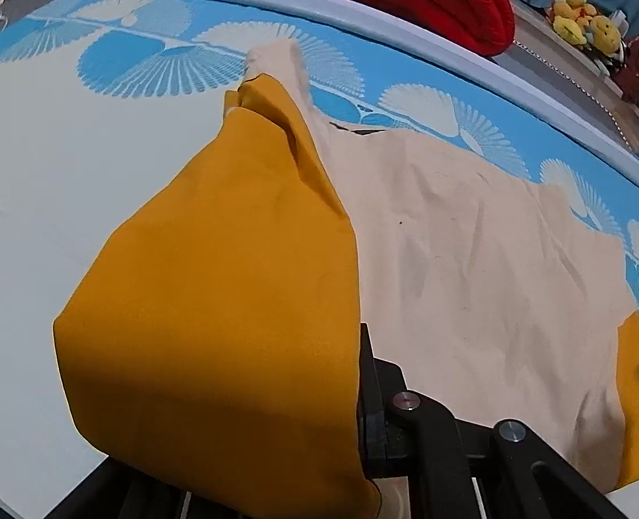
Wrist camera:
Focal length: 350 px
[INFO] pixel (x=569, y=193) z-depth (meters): 0.502
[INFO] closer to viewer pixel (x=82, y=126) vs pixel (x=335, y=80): pixel (x=82, y=126)
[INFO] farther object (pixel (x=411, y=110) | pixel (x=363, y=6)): pixel (x=363, y=6)
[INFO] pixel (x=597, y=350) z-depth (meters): 0.296
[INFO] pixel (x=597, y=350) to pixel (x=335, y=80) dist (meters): 0.493
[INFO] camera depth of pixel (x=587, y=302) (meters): 0.329
